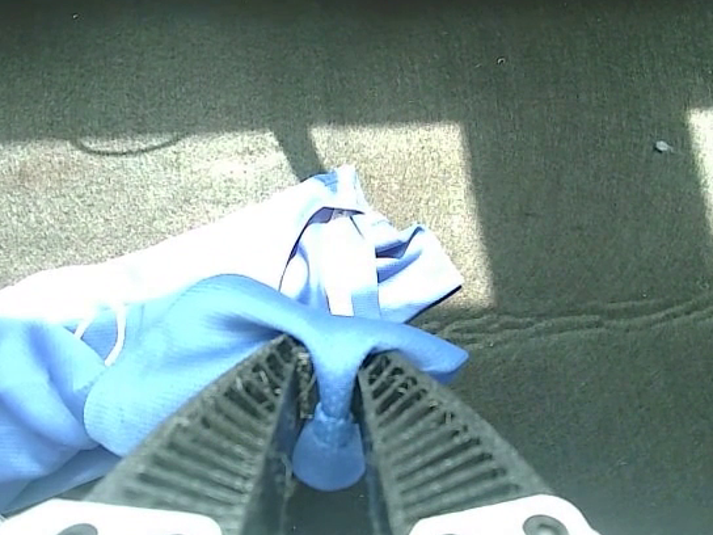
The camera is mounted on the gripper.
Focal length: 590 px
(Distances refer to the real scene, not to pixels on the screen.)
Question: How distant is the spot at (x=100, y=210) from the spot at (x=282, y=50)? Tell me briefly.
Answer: About 13.5 centimetres apart.

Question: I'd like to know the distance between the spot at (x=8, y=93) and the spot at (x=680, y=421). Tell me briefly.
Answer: Approximately 40.8 centimetres.

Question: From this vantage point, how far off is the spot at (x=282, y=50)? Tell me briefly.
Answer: The depth is 33.9 centimetres.

